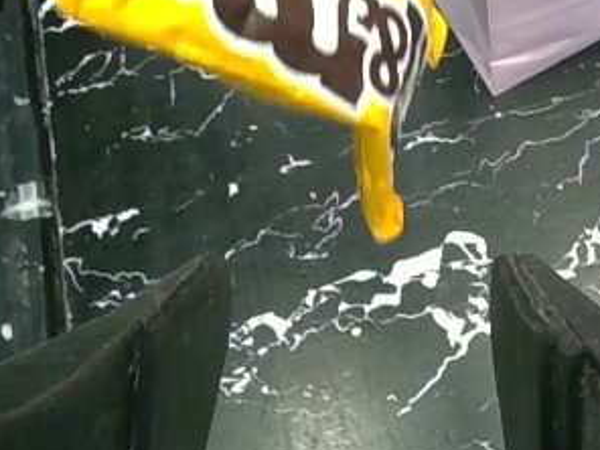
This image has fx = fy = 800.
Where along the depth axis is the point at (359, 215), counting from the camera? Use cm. Approximately 39.7 cm.
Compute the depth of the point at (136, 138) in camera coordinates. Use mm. Approximately 441 mm.
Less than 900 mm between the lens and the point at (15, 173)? Yep.
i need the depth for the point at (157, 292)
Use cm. Approximately 12.1 cm.
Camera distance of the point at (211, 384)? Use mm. Approximately 140 mm.
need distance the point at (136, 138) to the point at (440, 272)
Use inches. Approximately 7.1 in.
